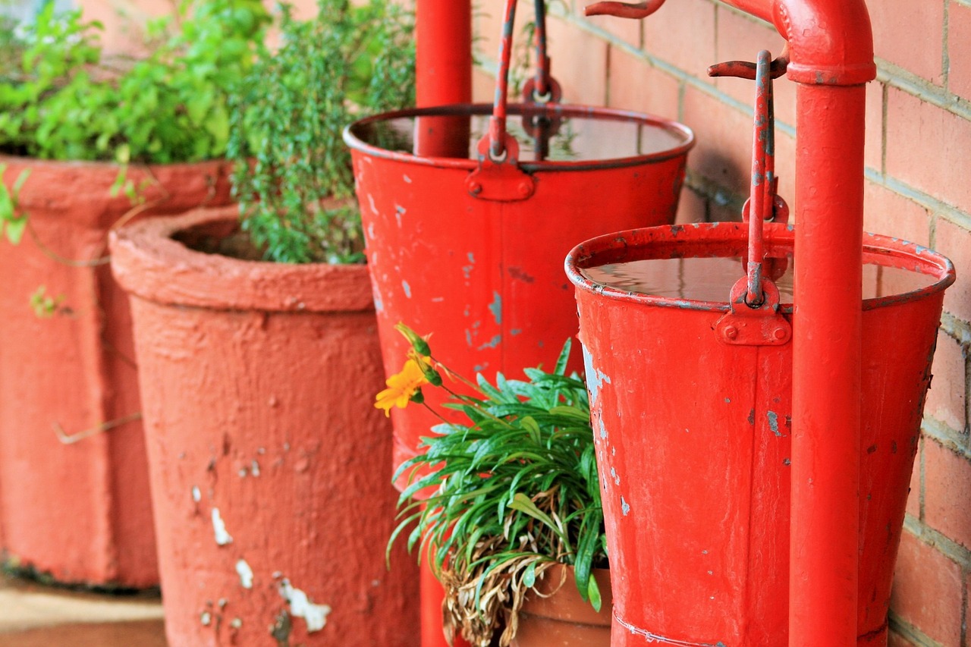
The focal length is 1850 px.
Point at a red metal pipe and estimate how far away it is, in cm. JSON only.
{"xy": [444, 141], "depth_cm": 178.2}
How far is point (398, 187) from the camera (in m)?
1.608
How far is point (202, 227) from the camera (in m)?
2.287
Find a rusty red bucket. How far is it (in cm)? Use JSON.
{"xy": [735, 426], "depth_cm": 124.4}
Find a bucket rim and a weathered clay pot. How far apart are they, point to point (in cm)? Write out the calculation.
Bucket rim: at (730, 236), depth: about 141.5 cm
Weathered clay pot: at (564, 613), depth: about 149.4 cm
Difference across the image: about 32.5 cm
Depth difference = 149.4 - 141.5 = 7.9 cm
Straight-line distance = sqrt(difference across the image^2 + depth difference^2) = sqrt(32.5^2 + 7.9^2) = 33.4 cm
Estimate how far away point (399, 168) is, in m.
1.599
